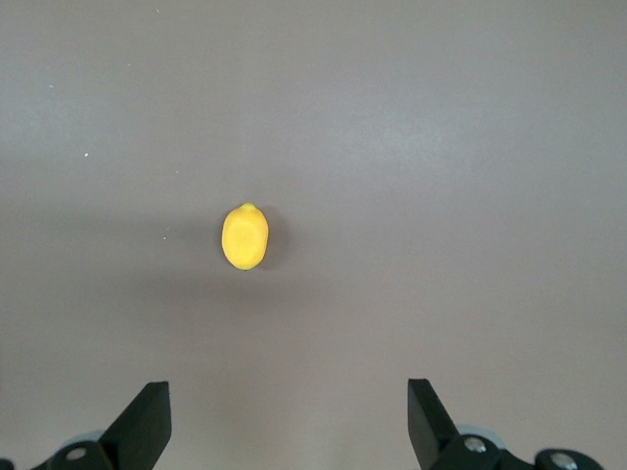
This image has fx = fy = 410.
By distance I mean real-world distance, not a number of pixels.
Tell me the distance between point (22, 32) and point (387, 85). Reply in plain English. The estimated distance from point (387, 85) to point (22, 32) is 50.2cm.
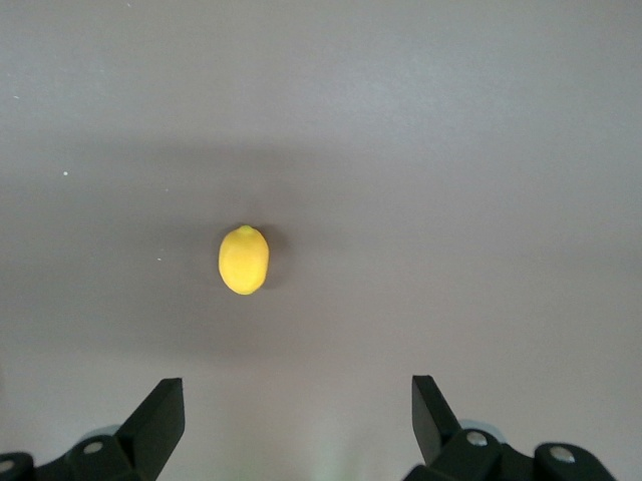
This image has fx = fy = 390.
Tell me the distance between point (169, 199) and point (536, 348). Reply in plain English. The estimated distance from point (536, 348) to point (169, 199) is 55.8cm.
